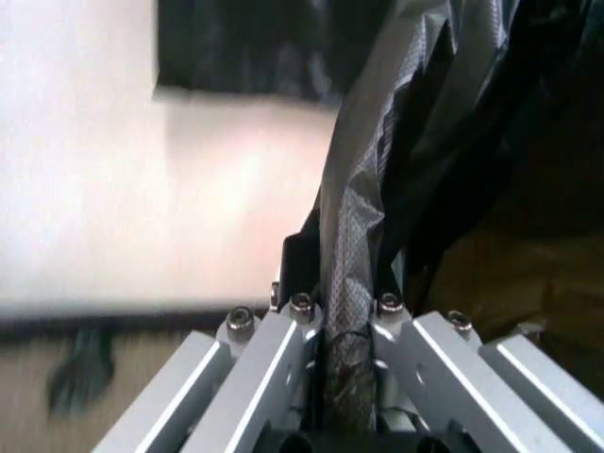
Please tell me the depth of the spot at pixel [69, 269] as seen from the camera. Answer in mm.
365
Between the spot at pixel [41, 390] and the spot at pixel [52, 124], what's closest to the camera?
spot at pixel [52, 124]
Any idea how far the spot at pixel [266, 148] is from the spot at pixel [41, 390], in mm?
337
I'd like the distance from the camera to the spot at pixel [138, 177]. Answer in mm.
333
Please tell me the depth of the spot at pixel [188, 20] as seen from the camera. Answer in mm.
221
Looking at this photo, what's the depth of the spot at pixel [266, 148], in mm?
353
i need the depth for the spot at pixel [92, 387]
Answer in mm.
373
